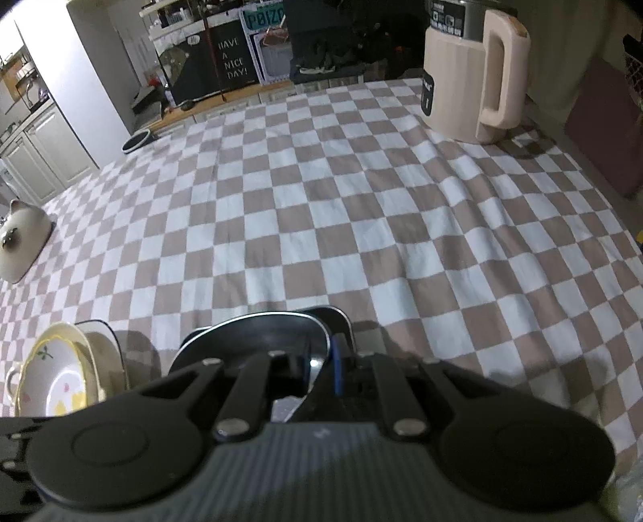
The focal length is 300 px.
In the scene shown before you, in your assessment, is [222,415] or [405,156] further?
[405,156]

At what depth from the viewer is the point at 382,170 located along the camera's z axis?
343mm

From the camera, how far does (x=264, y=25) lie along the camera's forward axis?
1244mm

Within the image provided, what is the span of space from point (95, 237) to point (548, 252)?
0.619 meters

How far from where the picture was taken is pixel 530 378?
0.195 meters

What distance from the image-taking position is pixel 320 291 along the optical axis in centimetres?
27.0

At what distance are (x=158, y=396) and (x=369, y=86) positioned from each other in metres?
0.566

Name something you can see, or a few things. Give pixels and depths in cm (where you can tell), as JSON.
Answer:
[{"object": "bowl", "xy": [273, 333]}, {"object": "checked cloth", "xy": [321, 200], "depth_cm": 32.8}, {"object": "cream kettle", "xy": [471, 76], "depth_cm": 24.1}]

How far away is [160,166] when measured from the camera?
16.76 inches

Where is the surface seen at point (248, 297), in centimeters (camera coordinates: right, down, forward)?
(-7.3, 2.5, 27.7)

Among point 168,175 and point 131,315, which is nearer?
point 131,315

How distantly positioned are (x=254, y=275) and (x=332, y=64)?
1.438 m

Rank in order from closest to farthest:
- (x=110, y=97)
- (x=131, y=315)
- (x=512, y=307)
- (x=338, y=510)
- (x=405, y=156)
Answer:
(x=338, y=510) < (x=512, y=307) < (x=131, y=315) < (x=405, y=156) < (x=110, y=97)

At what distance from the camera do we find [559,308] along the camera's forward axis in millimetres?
219

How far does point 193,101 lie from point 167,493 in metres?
2.193

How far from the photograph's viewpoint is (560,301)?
0.222 metres

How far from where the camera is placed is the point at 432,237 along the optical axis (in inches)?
11.13

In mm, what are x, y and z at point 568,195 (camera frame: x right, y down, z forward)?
(325, -102, 285)
